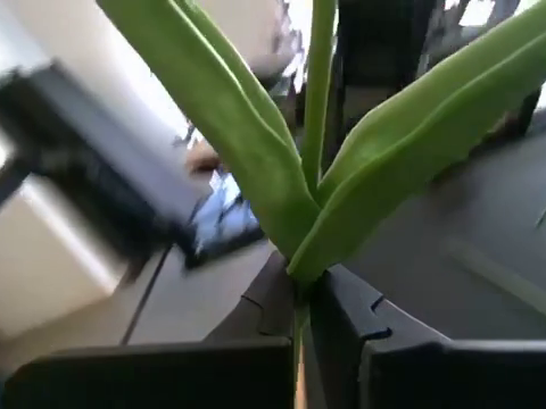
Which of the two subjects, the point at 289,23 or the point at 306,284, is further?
the point at 289,23

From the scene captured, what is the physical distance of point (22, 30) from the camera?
334.7 cm

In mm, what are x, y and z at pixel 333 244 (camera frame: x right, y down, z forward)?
(15, 10, 90)

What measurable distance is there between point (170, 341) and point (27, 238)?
5.580ft

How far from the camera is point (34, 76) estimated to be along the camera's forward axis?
318.4 centimetres

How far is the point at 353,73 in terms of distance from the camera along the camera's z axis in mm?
256

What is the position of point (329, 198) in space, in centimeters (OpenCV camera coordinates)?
(1.5, -0.2, 9.6)

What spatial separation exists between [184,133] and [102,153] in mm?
776

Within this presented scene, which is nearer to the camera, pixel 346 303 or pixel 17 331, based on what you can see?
pixel 346 303

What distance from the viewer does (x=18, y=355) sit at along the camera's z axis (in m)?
3.164

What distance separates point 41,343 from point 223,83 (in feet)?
12.551

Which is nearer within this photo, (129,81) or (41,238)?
(41,238)

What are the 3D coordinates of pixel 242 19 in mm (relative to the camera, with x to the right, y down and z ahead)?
(-270, -1662, 3321)

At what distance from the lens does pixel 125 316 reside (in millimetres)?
2874

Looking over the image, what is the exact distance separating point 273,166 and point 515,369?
6.5 cm

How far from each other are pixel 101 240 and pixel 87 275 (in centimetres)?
35.2

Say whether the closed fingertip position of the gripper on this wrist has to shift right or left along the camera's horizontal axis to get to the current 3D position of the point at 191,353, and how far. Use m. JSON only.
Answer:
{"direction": "left", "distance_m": 0.019}

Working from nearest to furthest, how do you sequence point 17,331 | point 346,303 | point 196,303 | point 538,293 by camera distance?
point 346,303, point 538,293, point 196,303, point 17,331

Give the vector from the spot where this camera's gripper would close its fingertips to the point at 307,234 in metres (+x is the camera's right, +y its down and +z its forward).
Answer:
(-0.003, -0.011, -0.018)

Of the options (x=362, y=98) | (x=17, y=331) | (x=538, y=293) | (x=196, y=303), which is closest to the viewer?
(x=362, y=98)

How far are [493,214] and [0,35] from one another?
4031 millimetres

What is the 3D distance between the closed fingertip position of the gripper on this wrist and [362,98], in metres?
0.184

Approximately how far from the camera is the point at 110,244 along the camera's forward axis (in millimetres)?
3500

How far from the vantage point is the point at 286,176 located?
0.300 feet

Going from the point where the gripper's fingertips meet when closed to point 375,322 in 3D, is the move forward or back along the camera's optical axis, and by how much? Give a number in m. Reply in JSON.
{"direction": "back", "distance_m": 0.044}

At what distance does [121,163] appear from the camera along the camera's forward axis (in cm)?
341.9

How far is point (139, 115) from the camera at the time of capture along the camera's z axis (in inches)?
143.52
